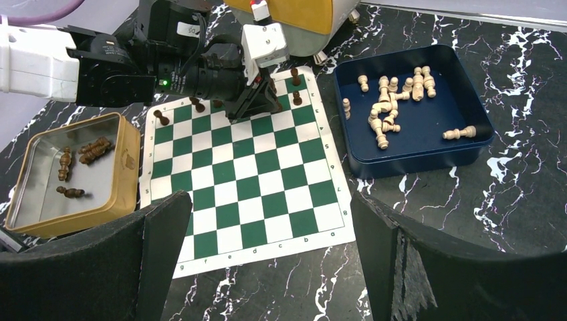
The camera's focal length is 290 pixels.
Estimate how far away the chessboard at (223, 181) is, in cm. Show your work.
Real span ≈ 33.1 cm
Endpoints: (140, 204), (335, 151)
Apparent span = √((335 - 140)² + (204 - 151)²) = 202 px
Depth = focal length × real span / apparent span = 290 × 33.1 / 202 = 47.5 cm
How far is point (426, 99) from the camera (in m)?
0.465
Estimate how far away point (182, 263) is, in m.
0.421
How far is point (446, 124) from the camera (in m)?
0.440
